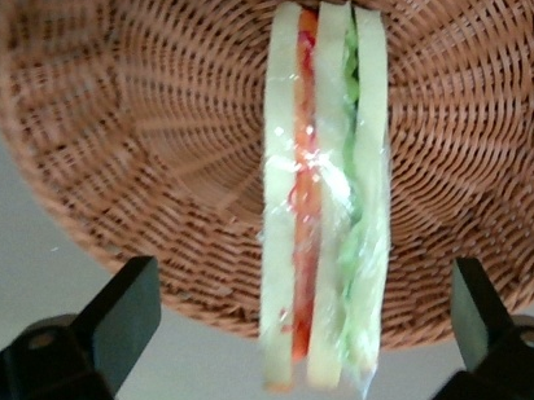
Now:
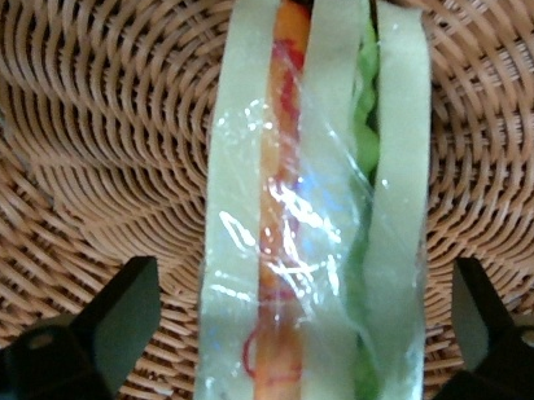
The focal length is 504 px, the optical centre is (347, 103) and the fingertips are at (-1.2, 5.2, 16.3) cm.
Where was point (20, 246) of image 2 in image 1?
[129, 185]
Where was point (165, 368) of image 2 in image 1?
[226, 274]
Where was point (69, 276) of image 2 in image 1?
[159, 208]
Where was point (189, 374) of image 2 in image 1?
[243, 278]
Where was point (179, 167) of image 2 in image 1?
[236, 124]
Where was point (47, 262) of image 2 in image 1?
[146, 197]
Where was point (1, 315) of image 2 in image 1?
[120, 229]
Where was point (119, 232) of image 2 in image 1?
[193, 175]
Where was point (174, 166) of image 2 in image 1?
[233, 123]
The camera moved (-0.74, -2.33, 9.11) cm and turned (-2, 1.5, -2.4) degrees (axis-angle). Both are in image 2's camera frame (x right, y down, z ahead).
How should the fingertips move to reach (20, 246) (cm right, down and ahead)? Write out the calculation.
Match in image 1: (129, 185)
Lens distortion: small
With the camera's turn undone = (129, 185) rotated by (2, -1.5, 2.4) degrees = (111, 158)
Disparity in x = 111 - 20 = 91 px
Pixels from centre = 111 - 347 = -236 px
Depth = (focal length × move right - pixels from centre × move ahead) / disparity = (504 × (-0.74) - (-236) × 9.11) / 91 = (-372.96 - (-2149.96)) / 91 = 1777 / 91 = 19.5 cm
Right of the camera = (x - centre x) × depth / focal length = (20 - 347) × 19.5 / 504 = -12.7 cm
Down from the camera = (y - centre y) × depth / focal length = (246 - 103) × 19.5 / 504 = 5.5 cm
From the fingertips = (right, down, depth) - fingertips = (-12.7, 5.5, 19.5) - (-1.2, 5.2, 16.3) = (-11.5, 0.3, 3.2) cm
Between the fingers? no
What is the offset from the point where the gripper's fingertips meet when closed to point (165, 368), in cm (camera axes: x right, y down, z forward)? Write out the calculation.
Match in image 1: (226, 274)
Lens distortion: small
With the camera's turn undone = (226, 274) rotated by (2, -1.5, 2.4) degrees = (207, 250)
Disparity in y = 250 - 368 = -118 px
Pixels from centre = 250 - 103 = 147 px
Depth = (focal length × move down - pixels from centre × move ahead) / disparity = (504 × (-2.33) - 147 × 9.11) / (-118) = (-1174.32 - 1339.17) / (-118) = -2513.49 / (-118) = 21.3 cm
Right of the camera = (x - centre x) × depth / focal length = (165 - 347) × 21.3 / 504 = -7.7 cm
Down from the camera = (y - centre y) × depth / focal length = (368 - 103) × 21.3 / 504 = 11.2 cm
From the fingertips = (right, down, depth) - fingertips = (-7.7, 11.2, 21.3) - (-1.2, 5.2, 16.3) = (-6.5, 6.0, 5.0) cm
Between the fingers? no
